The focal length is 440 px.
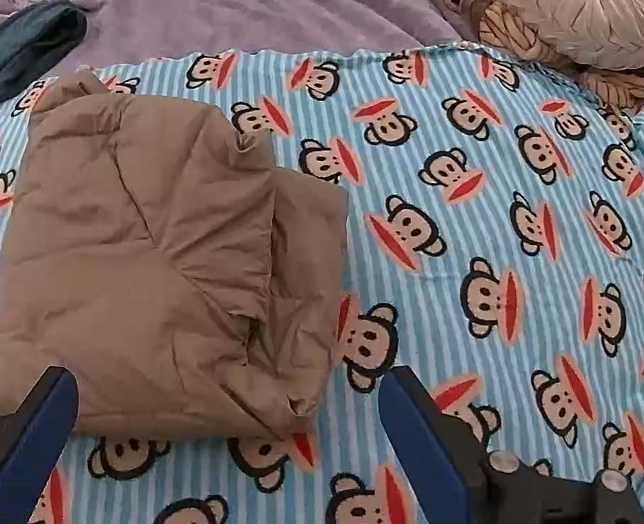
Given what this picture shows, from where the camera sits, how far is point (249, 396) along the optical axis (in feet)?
0.88

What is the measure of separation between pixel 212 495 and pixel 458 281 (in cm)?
30.1

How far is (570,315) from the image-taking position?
40.8 cm

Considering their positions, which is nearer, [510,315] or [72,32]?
[510,315]

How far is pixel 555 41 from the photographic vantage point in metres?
0.55

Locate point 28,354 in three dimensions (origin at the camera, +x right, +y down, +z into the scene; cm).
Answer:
(-20.9, 7.0, 25.9)

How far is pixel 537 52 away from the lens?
0.58 metres

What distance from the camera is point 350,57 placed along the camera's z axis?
59.4 centimetres

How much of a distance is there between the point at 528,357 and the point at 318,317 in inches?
8.82

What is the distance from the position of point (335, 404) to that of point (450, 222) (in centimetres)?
23.0

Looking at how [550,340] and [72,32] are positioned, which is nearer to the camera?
[550,340]

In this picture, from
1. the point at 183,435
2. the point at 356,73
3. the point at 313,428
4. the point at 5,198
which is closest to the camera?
the point at 183,435

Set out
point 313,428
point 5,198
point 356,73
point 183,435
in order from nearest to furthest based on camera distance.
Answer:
point 183,435 < point 313,428 < point 5,198 < point 356,73

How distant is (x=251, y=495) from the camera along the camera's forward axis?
12.37 inches

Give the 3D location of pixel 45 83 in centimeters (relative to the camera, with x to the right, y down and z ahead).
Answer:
(-42.9, -29.3, 55.2)

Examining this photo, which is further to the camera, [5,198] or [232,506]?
[5,198]

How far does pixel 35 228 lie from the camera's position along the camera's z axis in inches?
11.75

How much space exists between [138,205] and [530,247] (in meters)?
0.40

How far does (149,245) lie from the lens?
298 mm

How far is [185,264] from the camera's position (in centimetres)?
29.8

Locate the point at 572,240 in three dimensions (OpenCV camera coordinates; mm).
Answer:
(299, -23, 454)

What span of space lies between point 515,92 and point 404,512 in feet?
1.78

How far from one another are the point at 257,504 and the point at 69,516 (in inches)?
6.51
